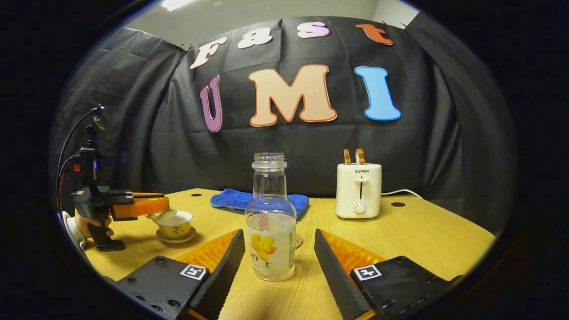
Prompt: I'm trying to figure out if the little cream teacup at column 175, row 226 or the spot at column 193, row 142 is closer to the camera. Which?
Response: The little cream teacup at column 175, row 226, by the look of it.

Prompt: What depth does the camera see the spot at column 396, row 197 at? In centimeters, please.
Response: Its depth is about 51.3 cm.

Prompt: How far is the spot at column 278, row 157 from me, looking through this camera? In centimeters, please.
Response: That's 16.7 cm.

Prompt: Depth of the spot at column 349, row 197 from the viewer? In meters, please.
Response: 0.371 m, roughly.

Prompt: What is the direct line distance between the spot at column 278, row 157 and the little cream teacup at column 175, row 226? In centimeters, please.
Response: I get 25.1 cm.

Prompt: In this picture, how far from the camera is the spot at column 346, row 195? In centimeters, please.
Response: Its depth is about 37.8 cm.

